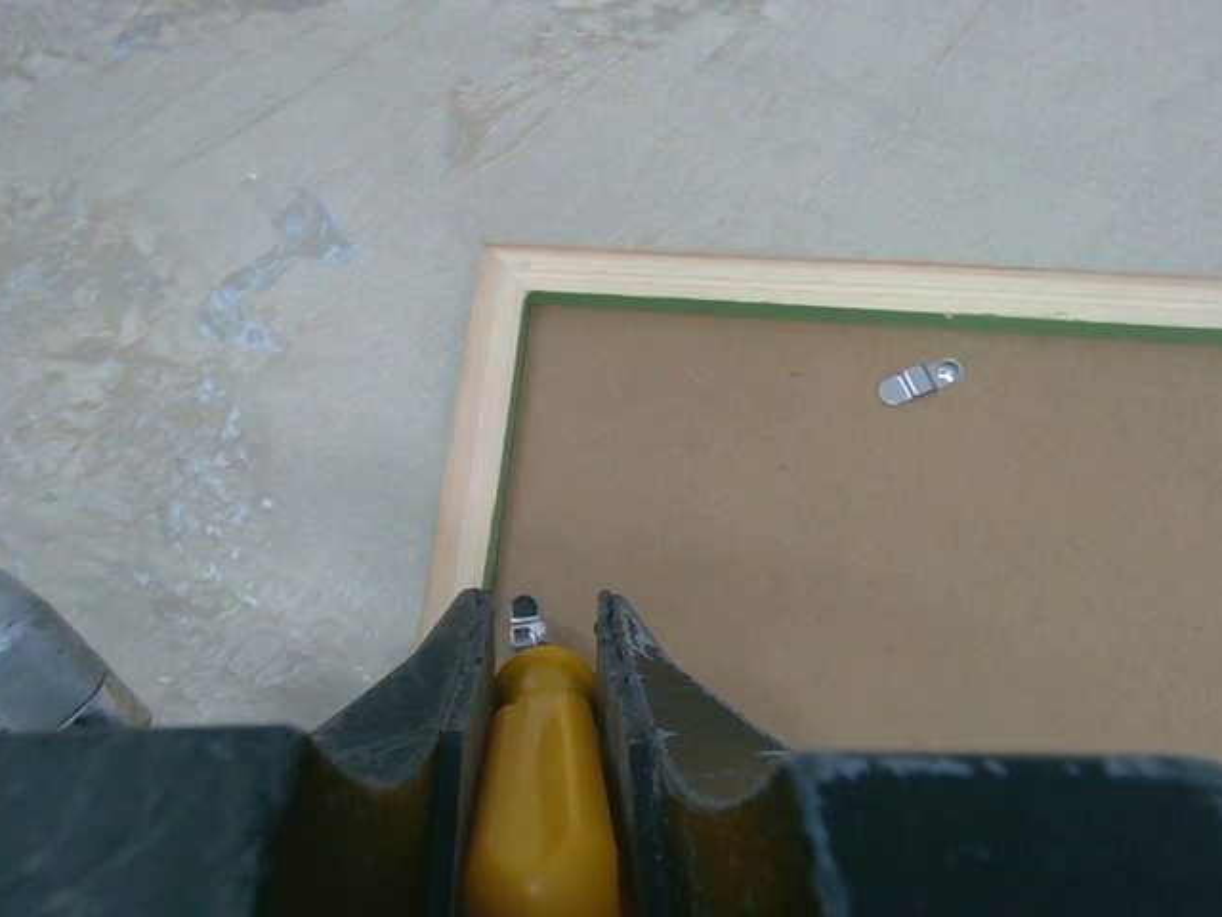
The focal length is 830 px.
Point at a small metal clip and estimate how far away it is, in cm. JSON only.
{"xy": [919, 381], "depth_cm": 23.1}
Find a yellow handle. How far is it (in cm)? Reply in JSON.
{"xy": [543, 868], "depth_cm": 8.3}
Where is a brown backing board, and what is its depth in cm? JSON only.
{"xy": [1014, 564], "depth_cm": 21.4}
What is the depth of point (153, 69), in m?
0.292
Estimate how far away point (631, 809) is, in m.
0.075
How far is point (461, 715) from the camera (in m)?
0.088
